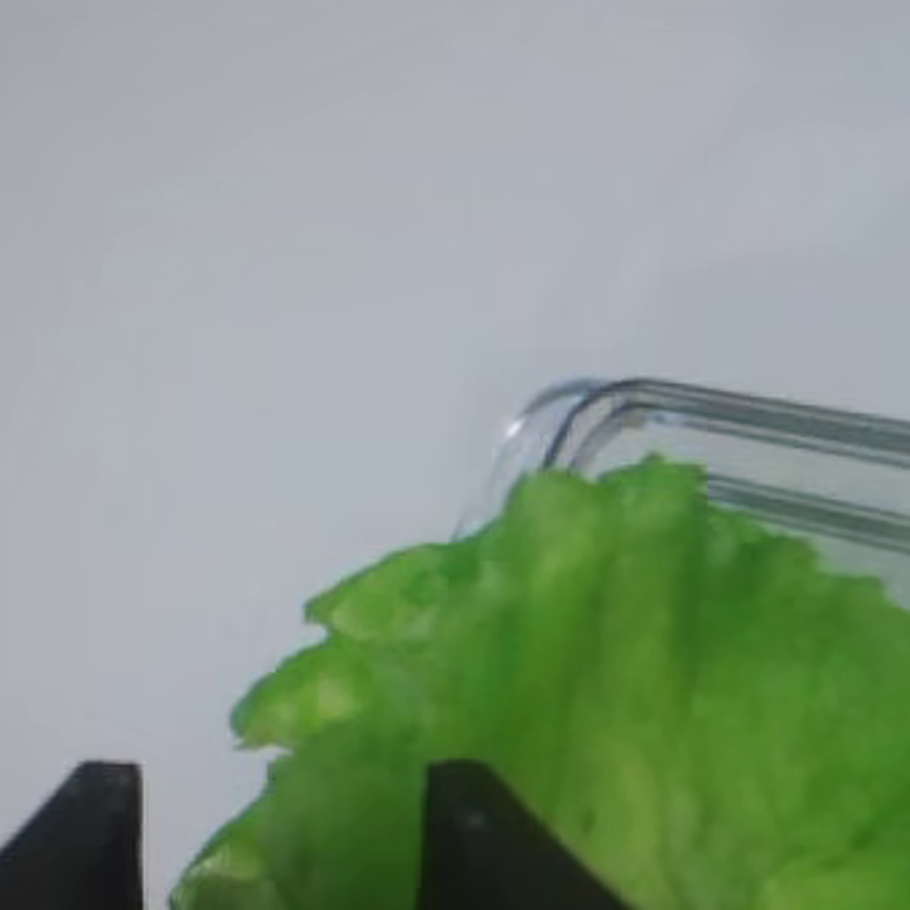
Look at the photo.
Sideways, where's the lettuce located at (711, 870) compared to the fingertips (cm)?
right by 5.1 centimeters
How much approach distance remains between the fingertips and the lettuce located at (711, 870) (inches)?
1.1 inches
